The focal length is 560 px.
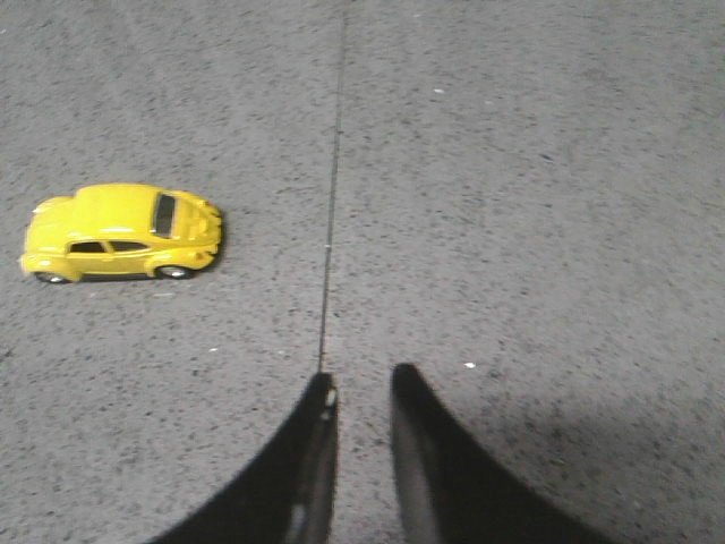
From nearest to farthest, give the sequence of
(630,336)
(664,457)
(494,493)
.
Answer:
(494,493) < (664,457) < (630,336)

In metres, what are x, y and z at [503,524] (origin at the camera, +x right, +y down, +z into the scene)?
(0.016, 0.030, 0.063)

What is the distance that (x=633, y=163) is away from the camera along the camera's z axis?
313 mm

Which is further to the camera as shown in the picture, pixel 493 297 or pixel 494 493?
pixel 493 297

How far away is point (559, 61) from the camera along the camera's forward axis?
35.6cm

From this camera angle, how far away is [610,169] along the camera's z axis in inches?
12.33

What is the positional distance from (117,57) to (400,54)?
20.0cm

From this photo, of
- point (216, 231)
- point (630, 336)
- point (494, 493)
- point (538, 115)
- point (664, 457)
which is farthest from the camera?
point (538, 115)

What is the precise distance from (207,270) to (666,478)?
24.0 cm

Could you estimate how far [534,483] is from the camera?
0.790 feet

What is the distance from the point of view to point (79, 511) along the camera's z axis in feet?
0.831

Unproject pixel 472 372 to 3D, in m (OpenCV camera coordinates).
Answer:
(0.054, 0.054, 0.266)

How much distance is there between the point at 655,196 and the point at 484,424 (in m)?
0.157

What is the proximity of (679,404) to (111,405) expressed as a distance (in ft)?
0.870

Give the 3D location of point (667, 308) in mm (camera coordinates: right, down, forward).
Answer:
(149, 24, 272)

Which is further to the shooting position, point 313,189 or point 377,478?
point 313,189

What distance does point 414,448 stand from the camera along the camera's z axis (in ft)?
0.276

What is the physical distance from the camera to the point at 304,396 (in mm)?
101

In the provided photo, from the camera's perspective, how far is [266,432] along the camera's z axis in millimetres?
262

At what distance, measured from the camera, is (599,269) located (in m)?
0.285

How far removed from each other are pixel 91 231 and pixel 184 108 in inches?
4.75

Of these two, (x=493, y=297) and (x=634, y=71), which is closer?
(x=493, y=297)

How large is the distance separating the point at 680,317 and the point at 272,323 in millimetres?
199
